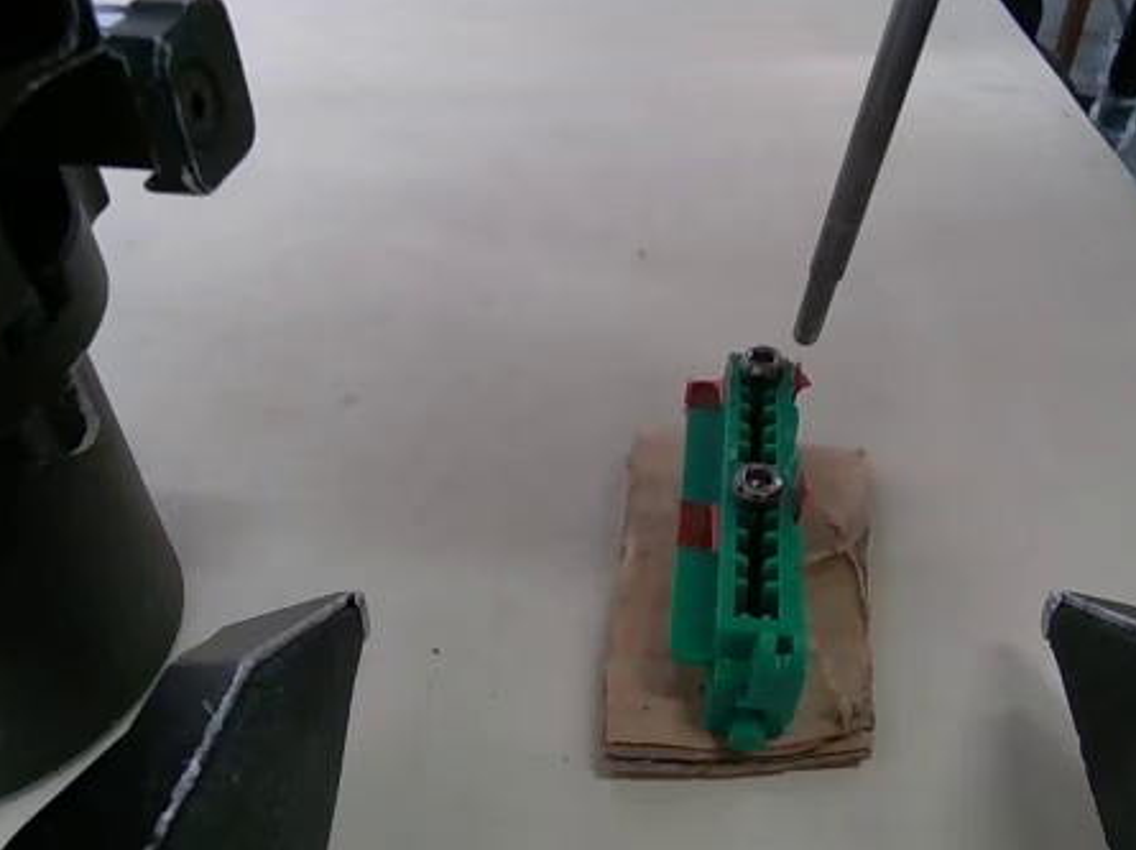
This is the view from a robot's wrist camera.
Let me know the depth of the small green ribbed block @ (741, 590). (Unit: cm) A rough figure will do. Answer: It's about 10 cm away.
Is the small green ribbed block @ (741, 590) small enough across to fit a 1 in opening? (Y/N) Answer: Y
